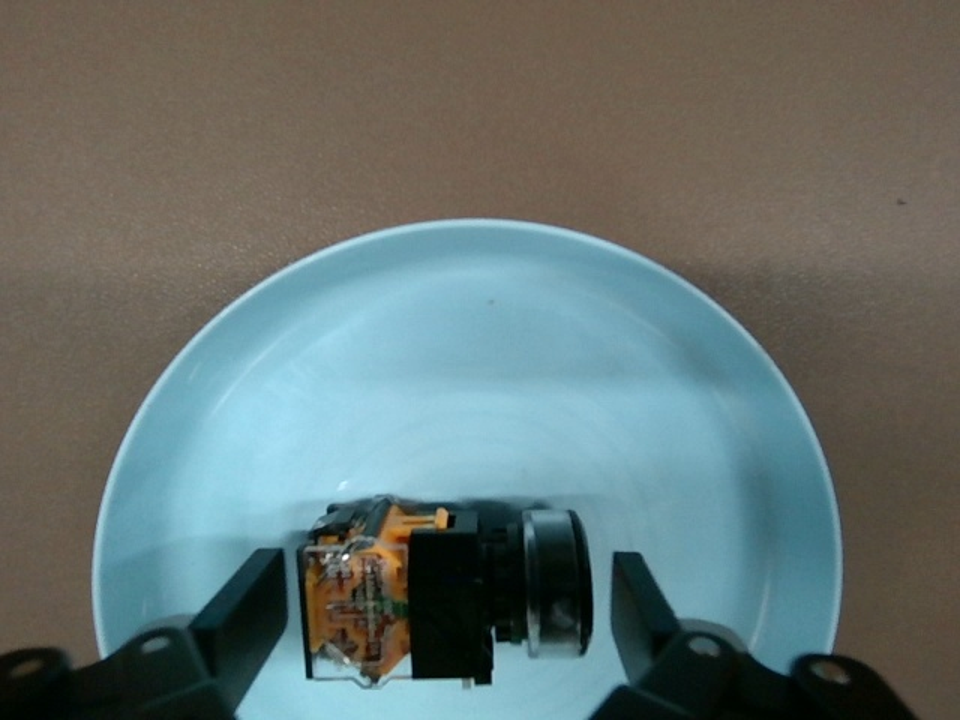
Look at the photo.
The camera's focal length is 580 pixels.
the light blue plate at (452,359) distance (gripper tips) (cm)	6.6
